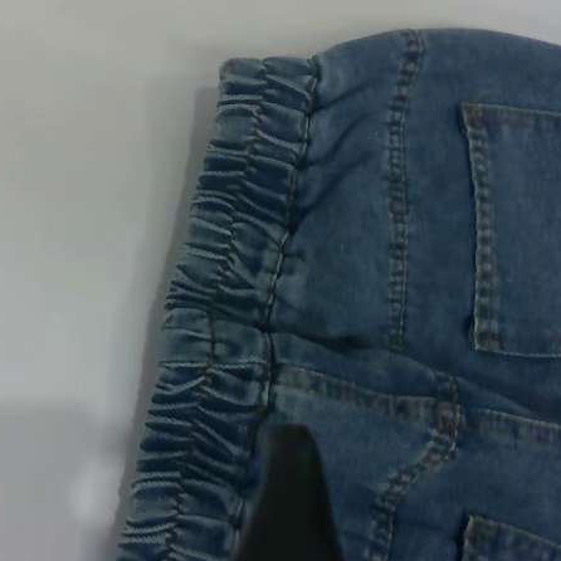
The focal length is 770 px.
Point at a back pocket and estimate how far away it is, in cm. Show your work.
Location: (528, 154)
Edge pixels: (525, 110), (525, 355)
Span in pixels = 355 − 110 = 245 px
Physical span ≈ 11.7 cm
Distance = focal length × physical span ÷ span in pixels = 770 × 11.7 ÷ 245 = 36.8 cm
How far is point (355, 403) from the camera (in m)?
0.28
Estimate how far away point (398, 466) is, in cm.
29.4
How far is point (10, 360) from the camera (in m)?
0.28
